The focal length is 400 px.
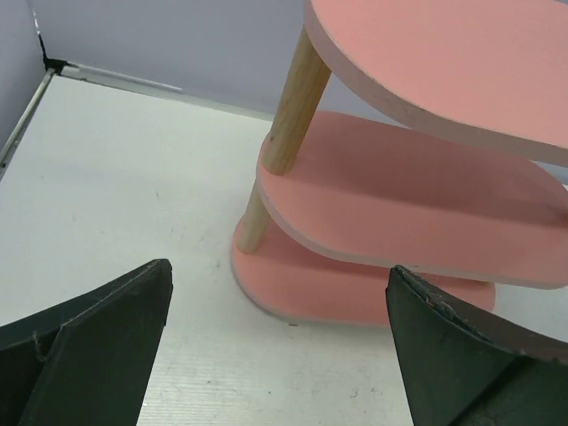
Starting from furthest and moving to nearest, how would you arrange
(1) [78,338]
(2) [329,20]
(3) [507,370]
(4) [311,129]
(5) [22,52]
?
1. (5) [22,52]
2. (4) [311,129]
3. (2) [329,20]
4. (1) [78,338]
5. (3) [507,370]

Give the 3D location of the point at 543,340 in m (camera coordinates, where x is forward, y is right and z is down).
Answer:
(0.077, 0.052, 0.026)

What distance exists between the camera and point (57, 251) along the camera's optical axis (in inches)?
19.04

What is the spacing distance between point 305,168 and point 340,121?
0.087 metres

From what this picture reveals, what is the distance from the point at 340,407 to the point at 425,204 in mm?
260

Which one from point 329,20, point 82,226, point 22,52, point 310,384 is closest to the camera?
point 329,20

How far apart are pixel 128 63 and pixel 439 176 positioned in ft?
1.741

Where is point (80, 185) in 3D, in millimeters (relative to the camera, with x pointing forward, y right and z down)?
(538, -275, -37)

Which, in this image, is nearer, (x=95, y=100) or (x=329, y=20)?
(x=329, y=20)

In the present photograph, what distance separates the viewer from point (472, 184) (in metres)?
0.440

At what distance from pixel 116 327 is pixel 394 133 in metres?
0.406

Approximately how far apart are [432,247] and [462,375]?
0.313m

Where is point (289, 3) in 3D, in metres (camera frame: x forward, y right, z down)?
(0.563, 0.008, -0.295)

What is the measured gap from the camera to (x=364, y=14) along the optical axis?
0.802 ft

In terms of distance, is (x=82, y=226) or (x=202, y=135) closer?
(x=82, y=226)

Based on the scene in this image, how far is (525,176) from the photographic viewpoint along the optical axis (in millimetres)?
472

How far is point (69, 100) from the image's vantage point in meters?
0.613

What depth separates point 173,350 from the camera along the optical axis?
0.453 m

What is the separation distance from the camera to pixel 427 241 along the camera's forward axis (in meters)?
0.379

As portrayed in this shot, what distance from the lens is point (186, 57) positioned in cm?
65.0

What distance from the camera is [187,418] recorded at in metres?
0.420

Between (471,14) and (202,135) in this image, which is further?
(202,135)

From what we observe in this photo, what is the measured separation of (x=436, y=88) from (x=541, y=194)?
32.5 cm
